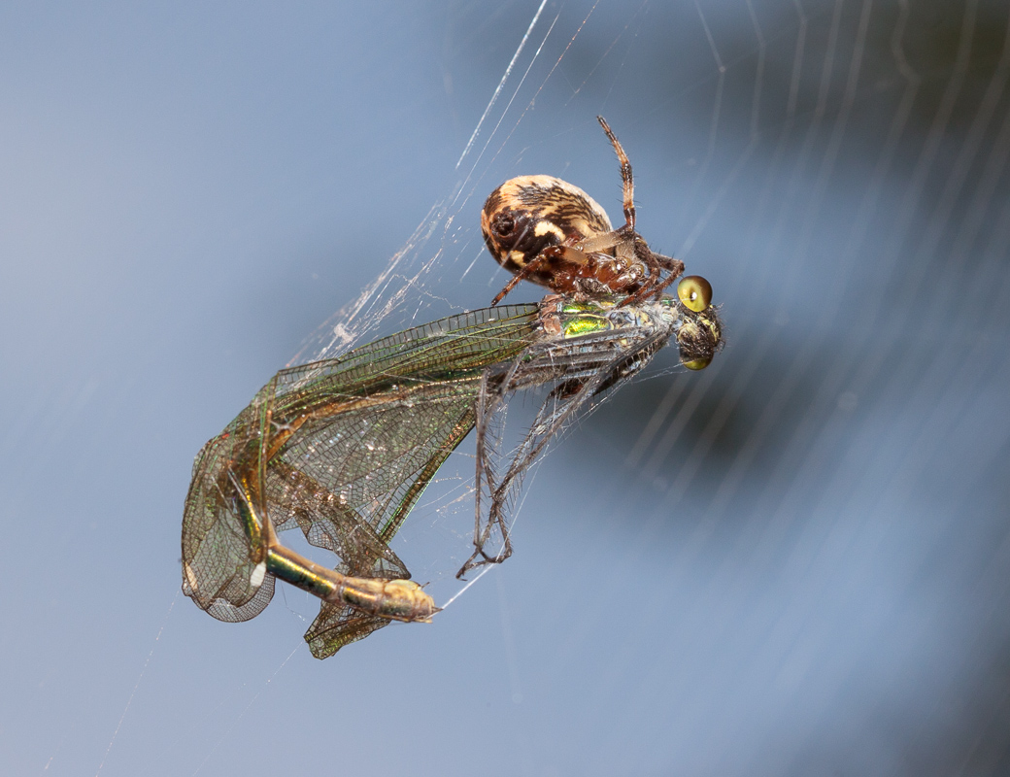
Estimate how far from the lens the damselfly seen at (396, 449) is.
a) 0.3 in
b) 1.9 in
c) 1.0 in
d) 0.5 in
b

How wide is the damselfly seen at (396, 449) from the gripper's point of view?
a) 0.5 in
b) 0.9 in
a

